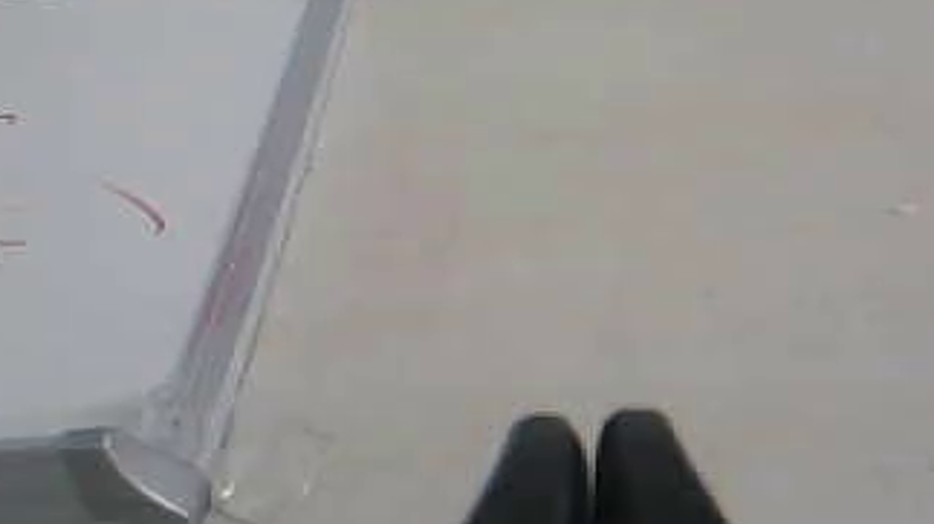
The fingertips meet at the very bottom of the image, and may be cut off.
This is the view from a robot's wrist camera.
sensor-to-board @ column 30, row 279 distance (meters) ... 0.44
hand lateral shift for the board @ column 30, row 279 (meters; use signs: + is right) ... -0.17
